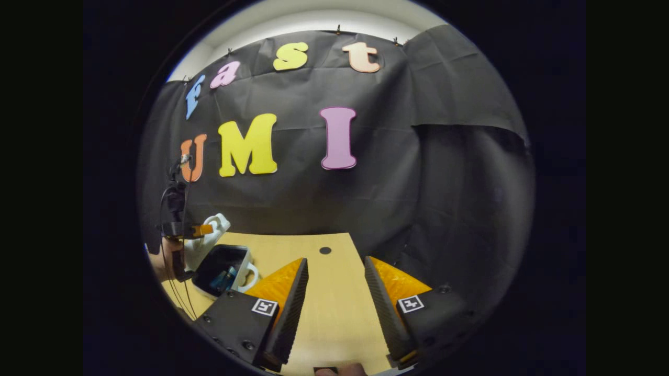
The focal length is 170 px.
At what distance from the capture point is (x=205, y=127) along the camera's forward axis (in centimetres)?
70.4

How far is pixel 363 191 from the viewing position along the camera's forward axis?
883 mm

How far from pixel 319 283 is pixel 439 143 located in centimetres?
91.2

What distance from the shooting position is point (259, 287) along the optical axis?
0.087 metres

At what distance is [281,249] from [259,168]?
0.472 m

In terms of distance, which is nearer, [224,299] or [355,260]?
[224,299]

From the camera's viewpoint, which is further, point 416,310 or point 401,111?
point 401,111

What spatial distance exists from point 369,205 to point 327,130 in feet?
1.605

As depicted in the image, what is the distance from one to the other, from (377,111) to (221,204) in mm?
1012

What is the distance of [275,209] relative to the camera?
0.854 m

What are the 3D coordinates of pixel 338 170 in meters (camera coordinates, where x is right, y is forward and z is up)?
(0.023, 0.841, 0.101)

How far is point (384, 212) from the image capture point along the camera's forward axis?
93.0cm

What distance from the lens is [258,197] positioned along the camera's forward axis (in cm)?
83.0

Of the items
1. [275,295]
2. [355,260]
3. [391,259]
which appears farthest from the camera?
[391,259]

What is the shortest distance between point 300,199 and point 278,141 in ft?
1.143

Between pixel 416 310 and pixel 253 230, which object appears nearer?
pixel 416 310

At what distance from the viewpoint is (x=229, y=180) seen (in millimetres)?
801

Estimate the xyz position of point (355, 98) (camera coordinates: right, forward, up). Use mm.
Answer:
(107, 759, 517)

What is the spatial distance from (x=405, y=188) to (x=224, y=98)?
46.99 inches

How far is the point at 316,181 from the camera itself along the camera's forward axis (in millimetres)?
839

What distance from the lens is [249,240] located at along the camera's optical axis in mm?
820

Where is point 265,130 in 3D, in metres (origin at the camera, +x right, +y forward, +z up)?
(-0.338, 0.761, 0.328)

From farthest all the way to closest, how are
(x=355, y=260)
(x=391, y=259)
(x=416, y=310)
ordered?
(x=391, y=259), (x=355, y=260), (x=416, y=310)
